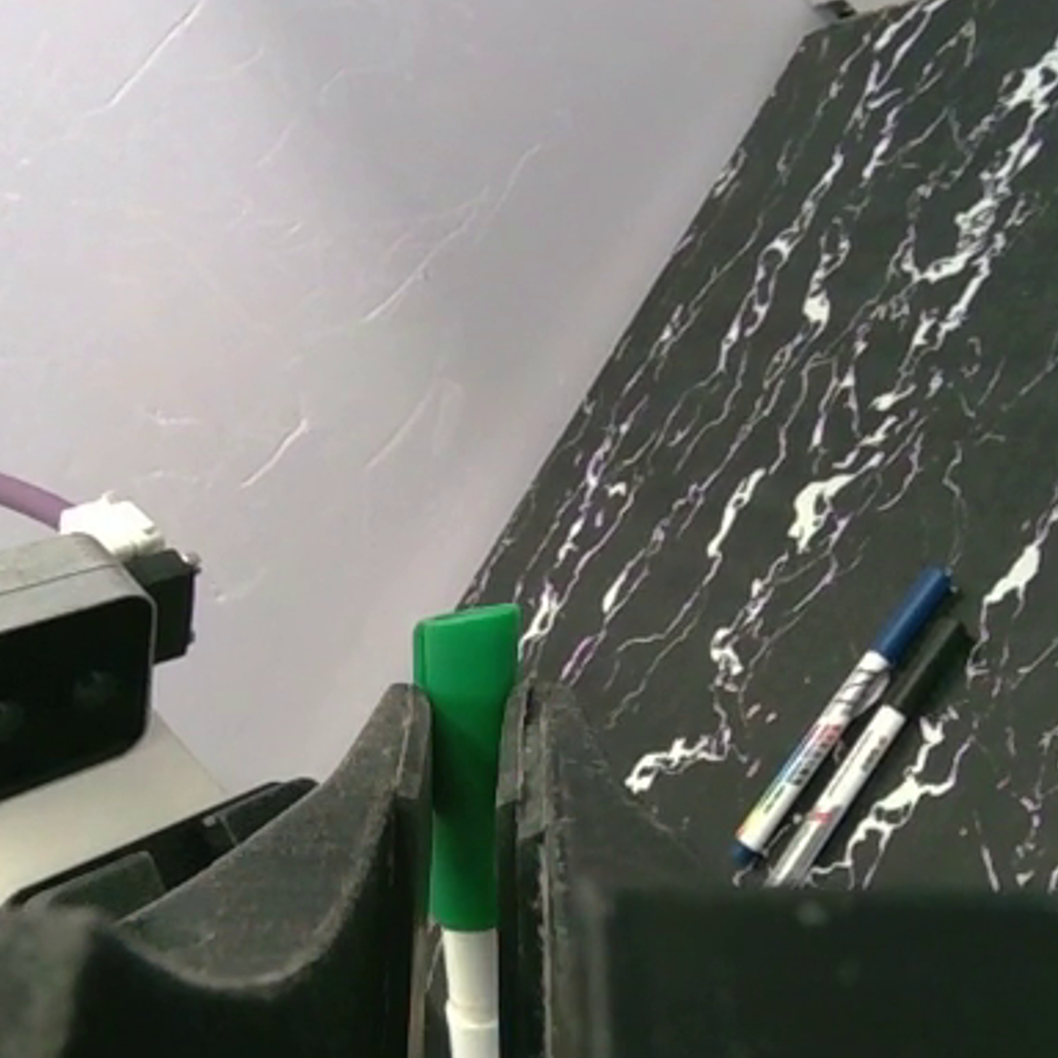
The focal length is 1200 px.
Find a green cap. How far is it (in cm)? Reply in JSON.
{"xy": [469, 643], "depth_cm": 14.4}
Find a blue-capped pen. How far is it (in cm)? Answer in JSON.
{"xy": [929, 593], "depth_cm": 47.2}
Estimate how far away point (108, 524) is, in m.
0.242
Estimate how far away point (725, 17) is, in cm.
82.0
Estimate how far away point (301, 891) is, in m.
0.081
